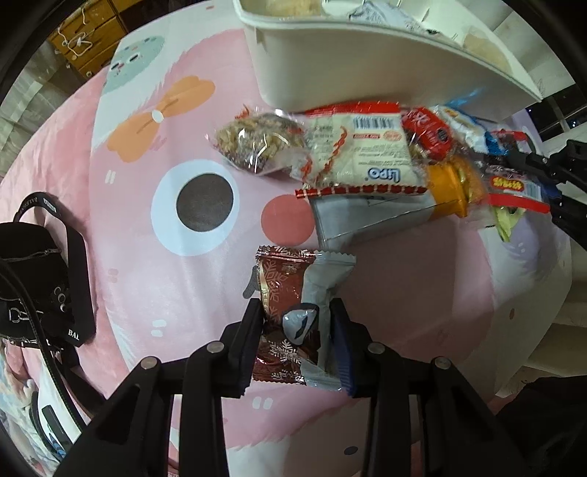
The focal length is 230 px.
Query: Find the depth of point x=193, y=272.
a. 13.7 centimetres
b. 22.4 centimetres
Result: a
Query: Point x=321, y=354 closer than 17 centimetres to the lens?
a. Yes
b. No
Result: a
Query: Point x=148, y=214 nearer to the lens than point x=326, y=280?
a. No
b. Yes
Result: a
